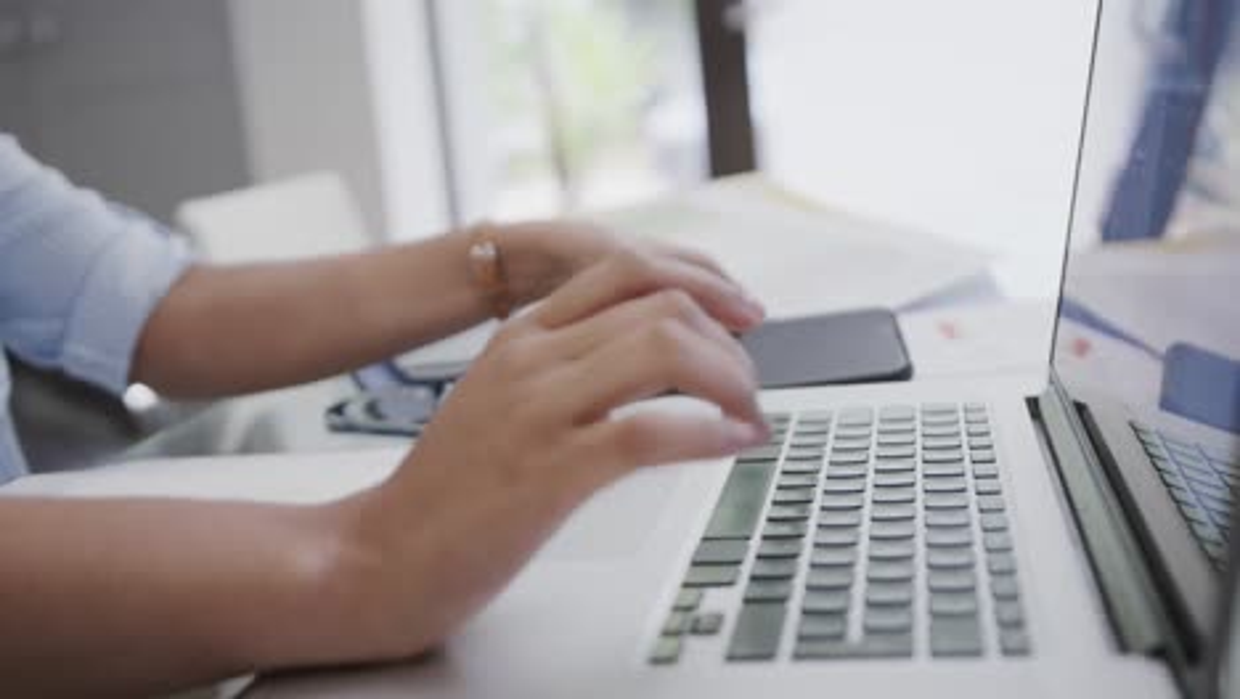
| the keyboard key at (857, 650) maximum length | 1.4 inches. |
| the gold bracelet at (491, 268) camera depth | 37.0 inches. |
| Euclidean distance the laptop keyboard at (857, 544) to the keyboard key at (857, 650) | 2.5 inches. |
